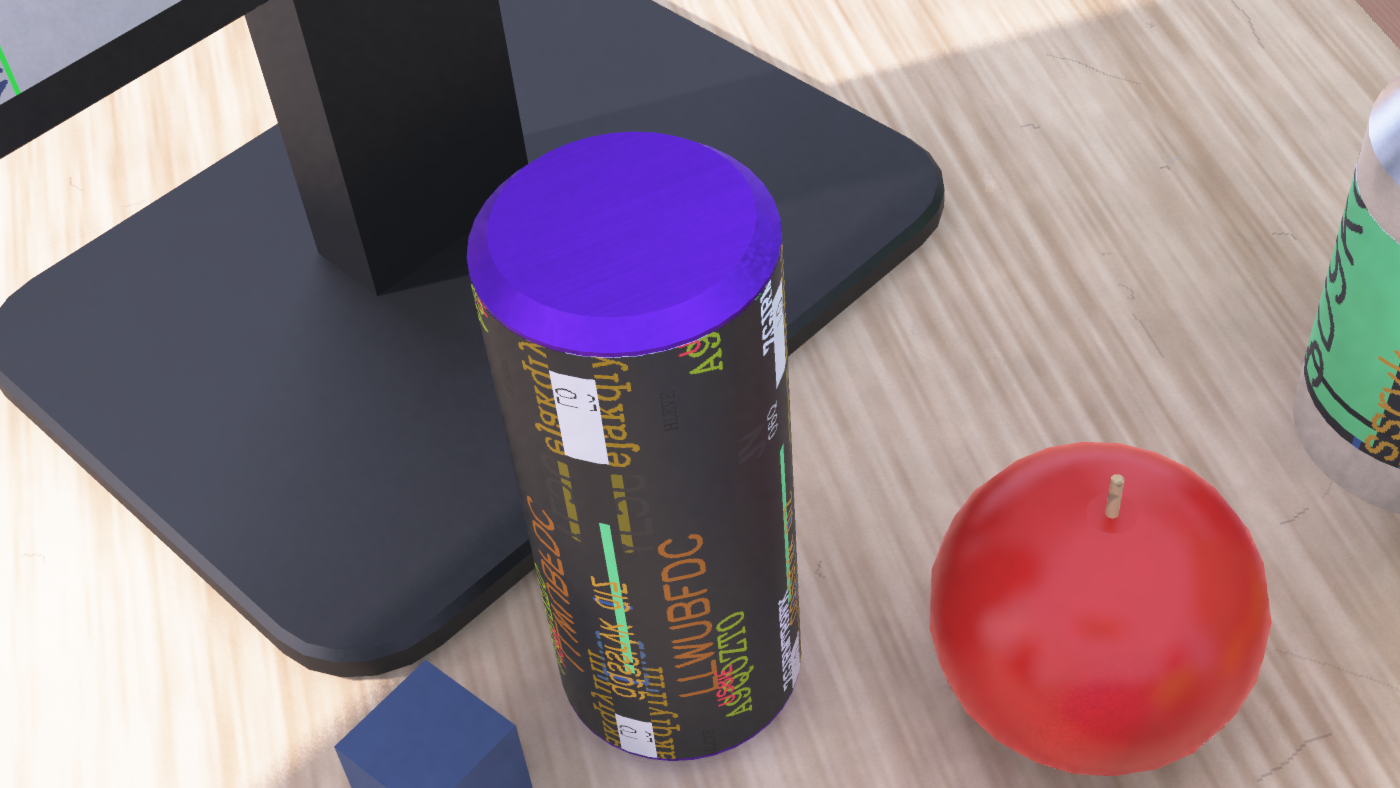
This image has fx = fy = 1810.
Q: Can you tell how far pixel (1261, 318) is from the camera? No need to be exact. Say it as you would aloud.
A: forty-six centimetres
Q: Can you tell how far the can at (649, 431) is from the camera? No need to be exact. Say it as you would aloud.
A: thirty centimetres
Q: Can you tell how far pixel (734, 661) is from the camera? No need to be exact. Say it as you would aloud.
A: thirty-six centimetres
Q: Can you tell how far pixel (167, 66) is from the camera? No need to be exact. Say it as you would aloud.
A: fifty-six centimetres
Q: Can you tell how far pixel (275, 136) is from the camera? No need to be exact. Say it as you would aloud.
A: fifty-two centimetres
